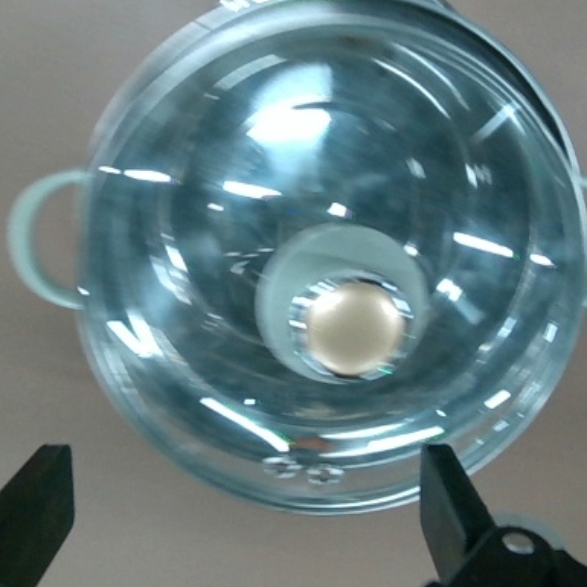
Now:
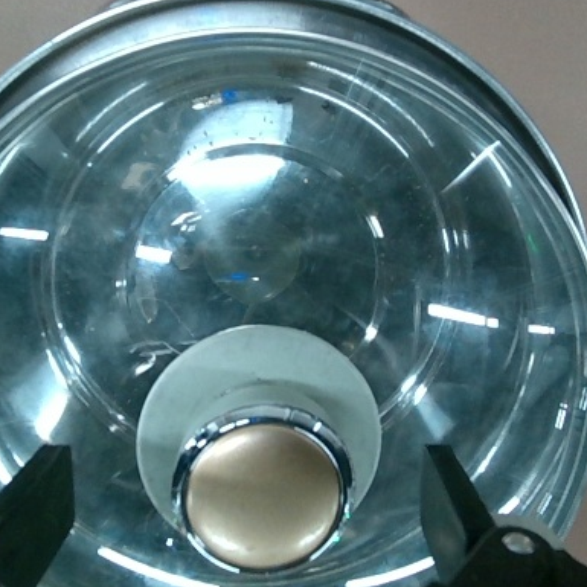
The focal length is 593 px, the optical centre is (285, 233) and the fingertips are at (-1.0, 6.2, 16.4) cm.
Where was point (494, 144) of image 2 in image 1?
[512, 104]
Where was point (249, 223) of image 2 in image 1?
[319, 163]
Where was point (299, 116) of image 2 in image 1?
[360, 79]
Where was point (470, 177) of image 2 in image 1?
[494, 132]
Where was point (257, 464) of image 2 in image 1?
[351, 307]
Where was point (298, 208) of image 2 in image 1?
[356, 152]
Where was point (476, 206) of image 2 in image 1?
[497, 155]
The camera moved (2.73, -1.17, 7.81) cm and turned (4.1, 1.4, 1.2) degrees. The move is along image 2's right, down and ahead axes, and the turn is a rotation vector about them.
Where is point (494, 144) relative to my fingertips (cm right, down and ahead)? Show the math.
Match in image 1: (512, 104)
Lens distortion: small
With the camera's turn undone = (512, 104) rotated by (-4.1, -1.4, -1.2) degrees = (490, 144)
Disparity in x = 490 - 494 = -4 px, too small to triangulate
Depth by eye ≈ 18.4 cm
Right of the camera = (x - centre x) × depth / focal length = (494 - 285) × 18.4 / 593 = 6.5 cm
Down from the camera = (y - centre y) × depth / focal length = (144 - 233) × 18.4 / 593 = -2.8 cm
Offset = (right, down, depth) - fingertips = (6.5, -2.8, 18.4) - (-1.0, 6.2, 16.4) = (7.5, -9.0, 2.0) cm
Between the fingers? no
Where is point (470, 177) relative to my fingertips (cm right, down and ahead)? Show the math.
Match in image 1: (494, 132)
Lens distortion: small
With the camera's turn undone = (494, 132) rotated by (-4.1, -1.4, -1.2) degrees = (474, 172)
Disparity in y = 172 - 177 = -5 px, too small to triangulate
Depth by eye ≈ 19.5 cm
Right of the camera = (x - centre x) × depth / focal length = (470 - 285) × 19.5 / 593 = 6.1 cm
Down from the camera = (y - centre y) × depth / focal length = (177 - 233) × 19.5 / 593 = -1.8 cm
Offset = (right, down, depth) - fingertips = (6.1, -1.8, 19.5) - (-1.0, 6.2, 16.4) = (7.1, -8.0, 3.1) cm
Between the fingers? no
